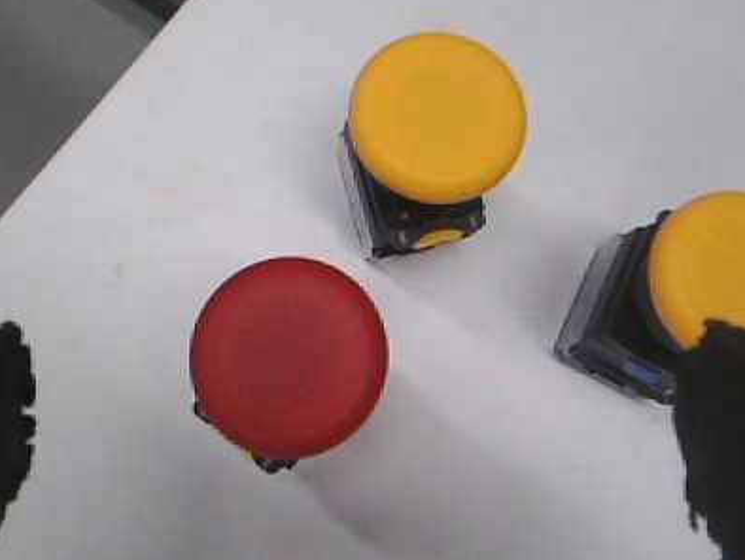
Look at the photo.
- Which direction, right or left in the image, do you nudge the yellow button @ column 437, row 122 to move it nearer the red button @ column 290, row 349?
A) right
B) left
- B)
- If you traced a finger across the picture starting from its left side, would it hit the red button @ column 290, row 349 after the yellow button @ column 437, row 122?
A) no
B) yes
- A)
